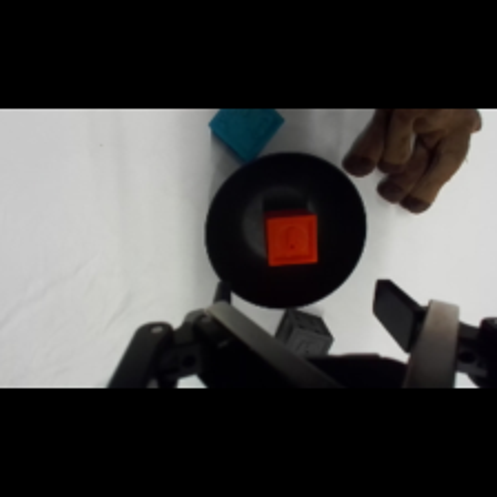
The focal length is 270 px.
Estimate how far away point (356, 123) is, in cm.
32.5
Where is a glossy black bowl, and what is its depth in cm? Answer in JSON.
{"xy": [227, 247], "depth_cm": 33.2}
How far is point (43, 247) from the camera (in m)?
0.34
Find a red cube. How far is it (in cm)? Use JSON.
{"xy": [291, 240], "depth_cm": 30.6}
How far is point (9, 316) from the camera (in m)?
0.36
